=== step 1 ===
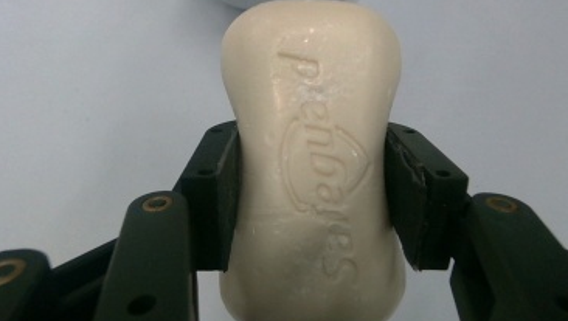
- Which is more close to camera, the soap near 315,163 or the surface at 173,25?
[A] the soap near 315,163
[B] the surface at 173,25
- [A]
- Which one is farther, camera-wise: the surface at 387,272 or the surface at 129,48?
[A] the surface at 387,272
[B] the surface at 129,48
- [B]
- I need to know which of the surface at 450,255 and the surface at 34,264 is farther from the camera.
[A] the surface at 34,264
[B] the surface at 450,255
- [B]
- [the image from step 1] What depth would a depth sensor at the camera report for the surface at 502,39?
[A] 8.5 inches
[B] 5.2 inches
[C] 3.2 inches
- [A]
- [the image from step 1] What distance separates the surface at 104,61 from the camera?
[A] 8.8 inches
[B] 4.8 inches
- [A]
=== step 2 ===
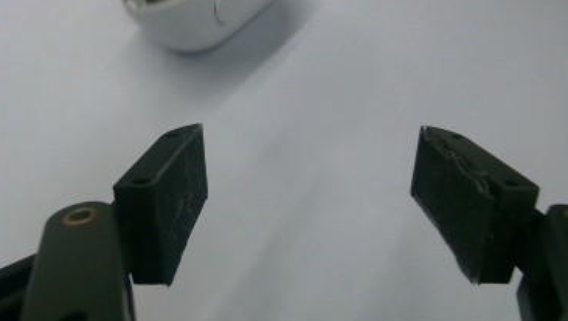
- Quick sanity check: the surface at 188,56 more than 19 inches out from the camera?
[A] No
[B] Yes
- [A]
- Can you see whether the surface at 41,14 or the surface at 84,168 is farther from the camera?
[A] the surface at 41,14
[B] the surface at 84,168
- [A]
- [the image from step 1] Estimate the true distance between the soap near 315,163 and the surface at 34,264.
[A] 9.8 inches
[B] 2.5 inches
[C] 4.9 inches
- [B]
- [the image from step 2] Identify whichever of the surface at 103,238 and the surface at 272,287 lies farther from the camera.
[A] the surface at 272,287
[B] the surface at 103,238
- [A]
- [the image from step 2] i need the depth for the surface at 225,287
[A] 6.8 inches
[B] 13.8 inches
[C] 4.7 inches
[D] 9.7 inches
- [A]
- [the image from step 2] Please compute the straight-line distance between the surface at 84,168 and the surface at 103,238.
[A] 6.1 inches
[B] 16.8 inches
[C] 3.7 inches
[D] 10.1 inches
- [A]
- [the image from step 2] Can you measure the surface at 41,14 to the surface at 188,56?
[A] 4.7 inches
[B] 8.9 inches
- [A]
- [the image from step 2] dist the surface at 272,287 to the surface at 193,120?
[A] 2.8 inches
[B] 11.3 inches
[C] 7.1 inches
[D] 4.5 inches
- [D]
